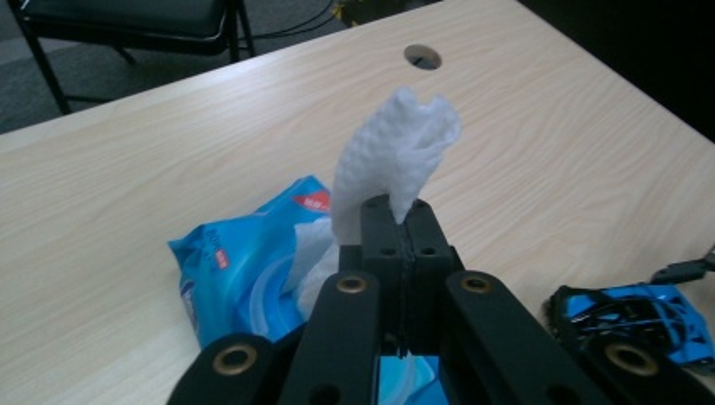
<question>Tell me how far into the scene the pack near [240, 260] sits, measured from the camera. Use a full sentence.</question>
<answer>Measured from the camera, the pack near [240, 260] is 20.2 centimetres away.</answer>
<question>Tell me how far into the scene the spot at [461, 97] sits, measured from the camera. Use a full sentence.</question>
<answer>Measured from the camera, the spot at [461, 97] is 42.8 centimetres away.</answer>
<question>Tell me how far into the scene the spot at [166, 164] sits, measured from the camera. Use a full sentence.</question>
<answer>Measured from the camera, the spot at [166, 164] is 31.0 centimetres away.</answer>
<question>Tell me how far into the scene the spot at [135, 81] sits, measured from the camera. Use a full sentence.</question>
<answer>Measured from the camera, the spot at [135, 81] is 119.3 centimetres away.</answer>
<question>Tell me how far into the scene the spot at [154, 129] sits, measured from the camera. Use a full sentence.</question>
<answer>Measured from the camera, the spot at [154, 129] is 32.7 centimetres away.</answer>
